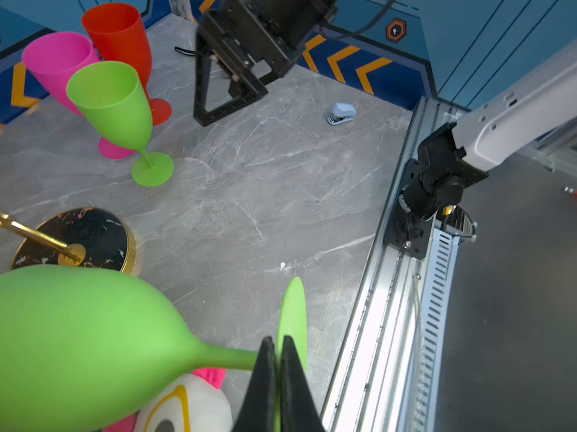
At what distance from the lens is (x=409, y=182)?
0.485 m

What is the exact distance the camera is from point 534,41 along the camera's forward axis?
467 mm

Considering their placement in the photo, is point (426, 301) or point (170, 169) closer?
point (426, 301)

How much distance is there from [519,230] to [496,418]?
30.8cm

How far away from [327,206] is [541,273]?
1.262ft

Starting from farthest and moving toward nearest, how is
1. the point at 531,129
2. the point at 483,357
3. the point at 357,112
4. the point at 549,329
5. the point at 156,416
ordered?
the point at 357,112, the point at 549,329, the point at 483,357, the point at 531,129, the point at 156,416

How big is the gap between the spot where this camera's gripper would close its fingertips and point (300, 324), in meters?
0.022

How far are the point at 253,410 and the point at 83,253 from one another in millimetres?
402

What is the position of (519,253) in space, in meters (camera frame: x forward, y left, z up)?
(0.454, -0.412, -0.063)

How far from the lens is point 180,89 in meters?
0.539

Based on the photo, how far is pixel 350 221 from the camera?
0.440 meters

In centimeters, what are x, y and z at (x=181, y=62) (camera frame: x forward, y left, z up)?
(58.0, 26.4, 35.4)

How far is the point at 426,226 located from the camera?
44.6 cm

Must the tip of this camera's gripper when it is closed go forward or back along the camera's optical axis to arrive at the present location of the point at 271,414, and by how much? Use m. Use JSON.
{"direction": "back", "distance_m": 0.034}

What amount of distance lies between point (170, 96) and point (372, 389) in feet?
2.067

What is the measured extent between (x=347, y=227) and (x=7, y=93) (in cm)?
70.3

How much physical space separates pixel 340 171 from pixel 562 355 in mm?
427

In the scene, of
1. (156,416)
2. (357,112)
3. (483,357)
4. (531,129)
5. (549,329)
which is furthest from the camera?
(357,112)

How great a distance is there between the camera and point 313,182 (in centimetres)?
46.8

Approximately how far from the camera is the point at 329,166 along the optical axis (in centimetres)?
49.0

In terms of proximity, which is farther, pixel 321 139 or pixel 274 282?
pixel 321 139

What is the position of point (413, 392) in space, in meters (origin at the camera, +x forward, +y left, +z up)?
(0.340, -0.169, -0.223)

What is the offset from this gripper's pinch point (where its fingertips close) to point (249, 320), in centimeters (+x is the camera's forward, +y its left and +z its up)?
(25.5, 5.2, -9.1)

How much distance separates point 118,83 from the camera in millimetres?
332

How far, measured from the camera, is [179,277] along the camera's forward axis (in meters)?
0.362

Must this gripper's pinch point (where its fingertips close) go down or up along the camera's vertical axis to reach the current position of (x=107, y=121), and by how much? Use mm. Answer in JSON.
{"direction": "up", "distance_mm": 161}
